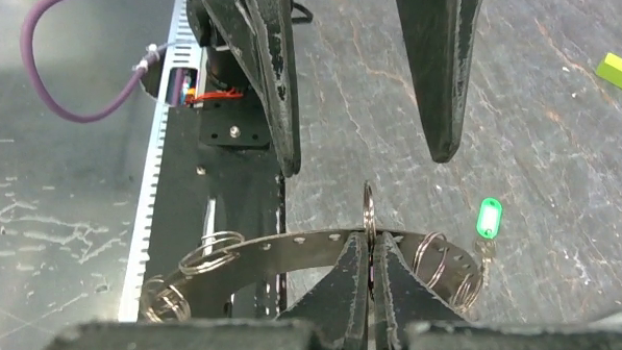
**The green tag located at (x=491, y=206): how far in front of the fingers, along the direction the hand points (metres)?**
Looks like 0.205 metres.

